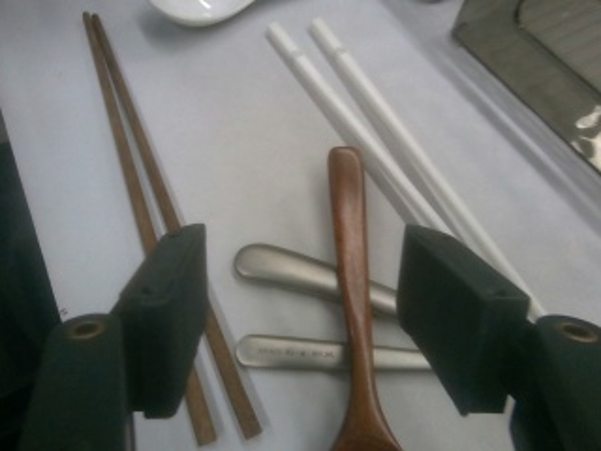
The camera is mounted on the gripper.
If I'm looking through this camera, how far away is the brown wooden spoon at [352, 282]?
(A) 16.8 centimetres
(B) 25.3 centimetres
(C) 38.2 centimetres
A
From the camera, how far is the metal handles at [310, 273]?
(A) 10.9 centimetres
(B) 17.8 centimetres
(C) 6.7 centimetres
B
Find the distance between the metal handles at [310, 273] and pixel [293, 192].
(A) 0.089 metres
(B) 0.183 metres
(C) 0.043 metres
C
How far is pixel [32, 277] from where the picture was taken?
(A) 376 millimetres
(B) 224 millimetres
B
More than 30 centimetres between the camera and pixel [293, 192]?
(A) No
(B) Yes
A
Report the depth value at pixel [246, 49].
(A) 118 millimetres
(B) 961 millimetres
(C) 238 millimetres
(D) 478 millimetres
C
